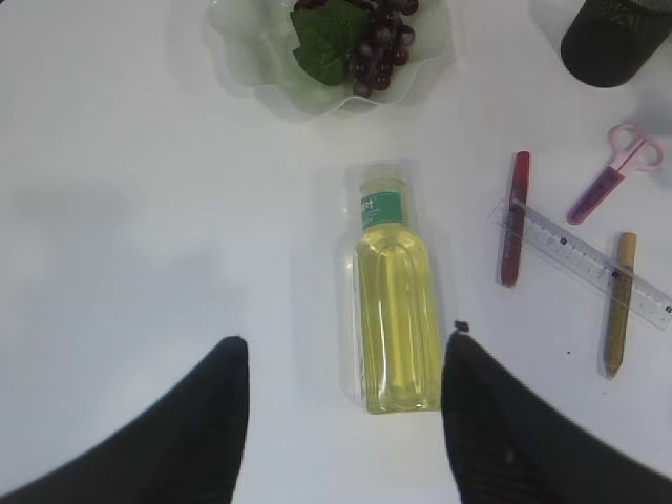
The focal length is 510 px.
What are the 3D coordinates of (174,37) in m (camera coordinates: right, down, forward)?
(-0.167, -0.204, 0.537)

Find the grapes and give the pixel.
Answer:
(368, 48)

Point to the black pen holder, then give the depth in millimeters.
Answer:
[615, 42], 465 millimeters

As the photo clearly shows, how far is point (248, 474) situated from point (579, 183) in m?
0.385

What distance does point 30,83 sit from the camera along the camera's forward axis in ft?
1.706

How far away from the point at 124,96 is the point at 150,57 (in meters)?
0.050

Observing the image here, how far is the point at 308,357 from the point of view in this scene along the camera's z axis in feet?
1.426

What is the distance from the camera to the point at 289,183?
1.592 ft

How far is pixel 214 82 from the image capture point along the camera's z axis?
1.706 feet

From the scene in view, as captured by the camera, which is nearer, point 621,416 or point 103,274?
point 621,416

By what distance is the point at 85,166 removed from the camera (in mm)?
491

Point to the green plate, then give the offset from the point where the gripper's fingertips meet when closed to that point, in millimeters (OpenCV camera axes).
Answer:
(252, 63), offset (-81, -193, 367)

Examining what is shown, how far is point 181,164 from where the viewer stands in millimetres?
492

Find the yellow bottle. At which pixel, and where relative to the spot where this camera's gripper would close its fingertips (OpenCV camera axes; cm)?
(394,305), offset (4.2, 2.2, 27.4)

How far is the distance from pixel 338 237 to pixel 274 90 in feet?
0.550

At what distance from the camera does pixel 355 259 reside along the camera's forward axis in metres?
0.460

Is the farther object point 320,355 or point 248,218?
point 248,218

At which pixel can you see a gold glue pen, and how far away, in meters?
(620,305), 0.442 meters

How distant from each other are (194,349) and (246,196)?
14.3 centimetres

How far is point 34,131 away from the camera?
503 millimetres

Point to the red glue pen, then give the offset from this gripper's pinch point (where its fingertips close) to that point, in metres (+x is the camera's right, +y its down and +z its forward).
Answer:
(513, 218), offset (0.157, -0.046, 0.345)

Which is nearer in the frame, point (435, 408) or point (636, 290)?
point (435, 408)

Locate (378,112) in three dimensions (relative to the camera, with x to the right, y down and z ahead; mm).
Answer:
(41, -120, 510)
